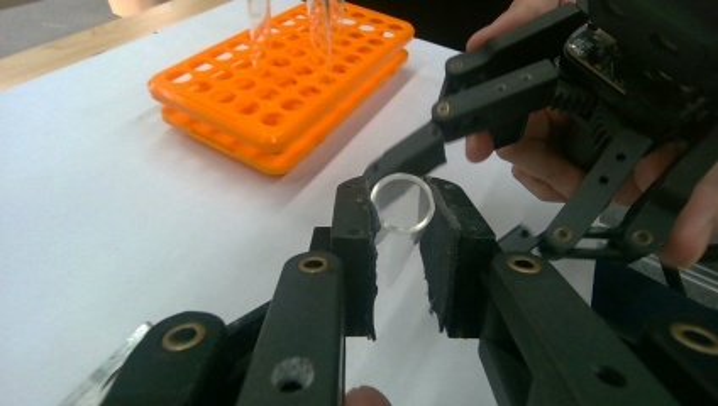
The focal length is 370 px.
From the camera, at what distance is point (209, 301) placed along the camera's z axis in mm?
214

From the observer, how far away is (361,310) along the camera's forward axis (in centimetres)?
8.2

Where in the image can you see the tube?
(403,205)

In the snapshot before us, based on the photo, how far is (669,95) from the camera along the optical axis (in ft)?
0.386

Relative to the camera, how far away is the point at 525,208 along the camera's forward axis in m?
0.288

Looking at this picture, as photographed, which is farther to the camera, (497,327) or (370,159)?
(370,159)

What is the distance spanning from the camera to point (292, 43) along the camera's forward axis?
33.5 centimetres

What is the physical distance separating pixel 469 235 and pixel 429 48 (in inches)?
17.31

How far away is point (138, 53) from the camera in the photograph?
39.2 cm

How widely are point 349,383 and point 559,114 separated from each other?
0.174 m

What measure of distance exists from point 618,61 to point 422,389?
17.1 centimetres

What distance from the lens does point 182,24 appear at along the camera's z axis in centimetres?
44.8

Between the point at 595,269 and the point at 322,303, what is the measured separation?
0.263 meters

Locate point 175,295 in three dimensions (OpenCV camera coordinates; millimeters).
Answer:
(-108, 54, 214)

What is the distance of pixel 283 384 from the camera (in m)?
0.049

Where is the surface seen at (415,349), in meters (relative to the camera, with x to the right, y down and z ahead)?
(0.032, 0.082, 0.207)

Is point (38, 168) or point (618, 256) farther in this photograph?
point (38, 168)

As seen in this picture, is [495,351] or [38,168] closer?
[495,351]
